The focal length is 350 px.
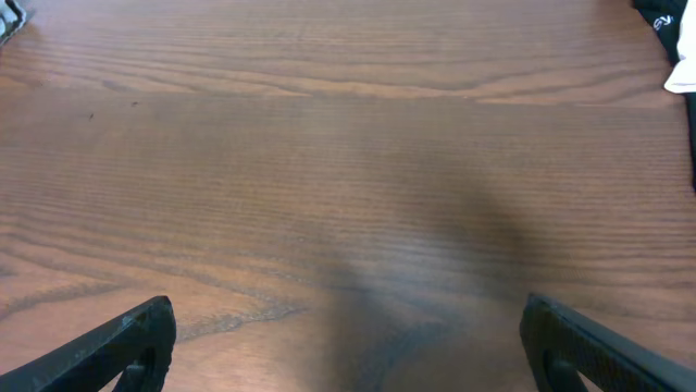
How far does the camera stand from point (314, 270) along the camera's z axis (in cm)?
21.5

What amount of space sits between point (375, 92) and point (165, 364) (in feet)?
0.85

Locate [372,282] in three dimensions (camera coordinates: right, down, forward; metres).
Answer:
(0.016, 0.052, 0.208)

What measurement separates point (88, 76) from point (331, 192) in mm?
290

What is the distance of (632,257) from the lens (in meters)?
0.20

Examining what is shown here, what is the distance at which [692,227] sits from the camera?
213 mm

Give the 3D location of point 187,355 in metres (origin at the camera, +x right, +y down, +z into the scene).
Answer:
(-0.086, 0.088, 0.192)

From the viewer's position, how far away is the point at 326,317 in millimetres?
198

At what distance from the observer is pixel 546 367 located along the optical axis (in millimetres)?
84

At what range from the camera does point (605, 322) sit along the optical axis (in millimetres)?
186

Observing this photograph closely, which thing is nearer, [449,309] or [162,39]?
[449,309]

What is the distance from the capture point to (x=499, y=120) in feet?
0.90

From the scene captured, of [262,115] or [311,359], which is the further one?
[262,115]

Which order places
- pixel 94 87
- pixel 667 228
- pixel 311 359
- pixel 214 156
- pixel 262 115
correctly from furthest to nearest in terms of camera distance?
1. pixel 94 87
2. pixel 262 115
3. pixel 214 156
4. pixel 667 228
5. pixel 311 359

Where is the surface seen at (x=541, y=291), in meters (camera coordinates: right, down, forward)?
(0.111, 0.055, 0.198)

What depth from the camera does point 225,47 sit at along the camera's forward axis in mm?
359

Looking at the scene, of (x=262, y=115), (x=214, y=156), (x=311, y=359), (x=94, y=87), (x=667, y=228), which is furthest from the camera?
(x=94, y=87)

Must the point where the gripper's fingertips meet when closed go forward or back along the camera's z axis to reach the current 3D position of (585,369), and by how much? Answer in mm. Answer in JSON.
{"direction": "back", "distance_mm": 24}

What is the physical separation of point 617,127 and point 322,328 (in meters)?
0.26

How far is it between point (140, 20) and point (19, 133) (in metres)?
0.18

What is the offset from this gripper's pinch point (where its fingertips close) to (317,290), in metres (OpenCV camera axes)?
(-0.016, 0.022, 0.113)

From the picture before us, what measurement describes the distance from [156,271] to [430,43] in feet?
1.00

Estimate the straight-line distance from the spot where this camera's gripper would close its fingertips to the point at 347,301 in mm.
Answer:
111

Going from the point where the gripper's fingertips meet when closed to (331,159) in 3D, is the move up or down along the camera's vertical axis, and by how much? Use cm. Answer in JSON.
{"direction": "up", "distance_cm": 6.1}

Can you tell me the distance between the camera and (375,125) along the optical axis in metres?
0.28

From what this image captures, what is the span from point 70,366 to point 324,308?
149mm

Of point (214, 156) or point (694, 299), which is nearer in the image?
point (694, 299)
